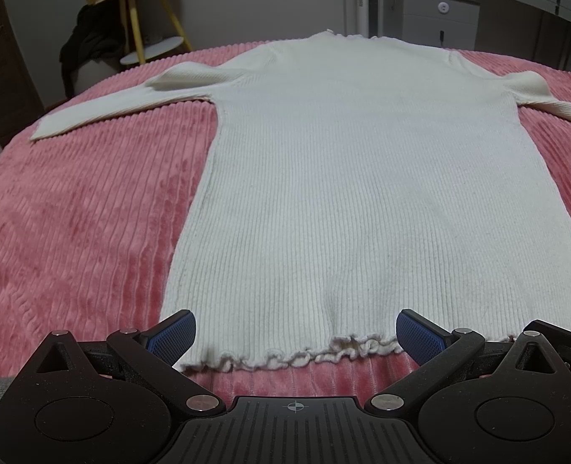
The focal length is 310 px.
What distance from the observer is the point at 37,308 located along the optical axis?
0.729 feet

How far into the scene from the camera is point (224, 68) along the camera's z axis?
450 millimetres

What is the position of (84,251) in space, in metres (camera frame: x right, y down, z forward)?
(-0.195, 0.018, 0.258)

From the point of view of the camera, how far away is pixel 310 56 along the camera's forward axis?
1.484 feet

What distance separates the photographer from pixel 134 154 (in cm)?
34.6

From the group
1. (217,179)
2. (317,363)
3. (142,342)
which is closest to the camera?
(142,342)

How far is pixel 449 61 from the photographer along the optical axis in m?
0.429

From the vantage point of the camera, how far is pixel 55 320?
21.2 centimetres

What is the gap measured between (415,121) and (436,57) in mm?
240

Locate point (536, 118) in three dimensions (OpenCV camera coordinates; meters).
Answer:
(0.358, -0.165, 0.318)

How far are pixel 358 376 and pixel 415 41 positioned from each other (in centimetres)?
151.1

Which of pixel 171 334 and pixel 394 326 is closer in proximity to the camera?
pixel 171 334

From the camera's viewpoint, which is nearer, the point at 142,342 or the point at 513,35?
the point at 142,342

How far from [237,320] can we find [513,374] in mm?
170

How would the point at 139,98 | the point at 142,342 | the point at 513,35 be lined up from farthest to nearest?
the point at 513,35 > the point at 139,98 > the point at 142,342

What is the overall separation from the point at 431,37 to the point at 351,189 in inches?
54.87

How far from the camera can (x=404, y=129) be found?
0.312m

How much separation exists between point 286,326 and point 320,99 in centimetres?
28.3

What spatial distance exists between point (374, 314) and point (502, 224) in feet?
0.475

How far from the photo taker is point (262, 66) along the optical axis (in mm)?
440

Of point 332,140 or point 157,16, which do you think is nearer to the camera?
point 332,140

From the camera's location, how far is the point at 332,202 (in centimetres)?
25.7

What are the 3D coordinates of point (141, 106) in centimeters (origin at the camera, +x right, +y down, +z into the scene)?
(-21.4, -18.5, 40.2)
